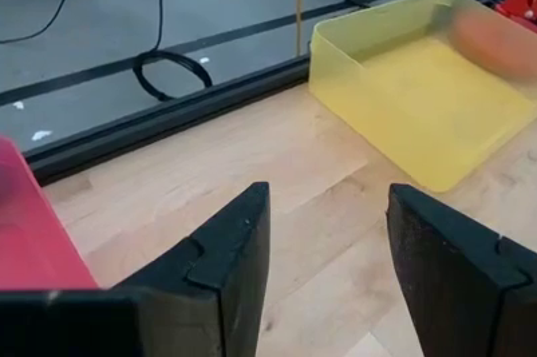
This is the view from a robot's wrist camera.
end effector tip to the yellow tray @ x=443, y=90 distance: 0.417 meters.
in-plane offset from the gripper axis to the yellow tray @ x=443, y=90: 0.166 meters right and 0.079 meters down.
